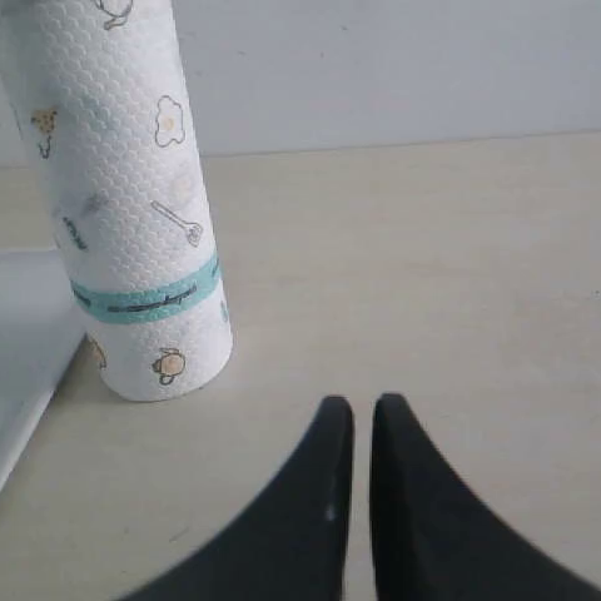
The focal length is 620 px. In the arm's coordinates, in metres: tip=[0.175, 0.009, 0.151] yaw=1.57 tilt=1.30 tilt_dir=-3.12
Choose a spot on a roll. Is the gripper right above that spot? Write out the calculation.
Roll: pixel (127, 200)
Going straight down, the gripper lands: below the image
Gap right in the image ≈ -0.119 m
Gap up in the image ≈ 0.189 m
Image right, in the arm's axes = (cos(yaw), sin(yaw)) = (cos(1.57), sin(1.57)) = (0.001, 1.000)
Image up, in the arm's axes = (-sin(yaw), cos(yaw)) = (-1.000, 0.001)
Move = gap right × image right + gap up × image up = -0.119 × (0.001, 1.000) + 0.189 × (-1.000, 0.001) = (-0.189, -0.119) m
Target = tip + move = (0.175, 0.009) + (-0.189, -0.119) = (-0.014, -0.110) m
Distance to move = √((-0.189)² + (-0.119)²) = 0.223 m
Lined up (within 0.02 m)? 0.223 ≥ 0.02, so no
